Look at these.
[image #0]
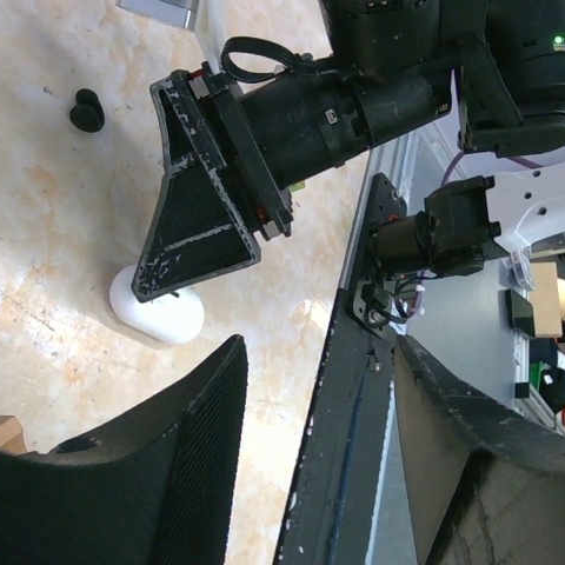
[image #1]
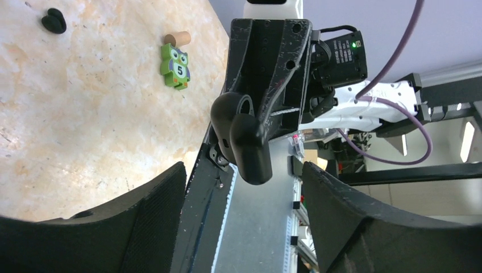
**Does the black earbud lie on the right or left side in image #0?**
left

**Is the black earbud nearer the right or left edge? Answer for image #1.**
left

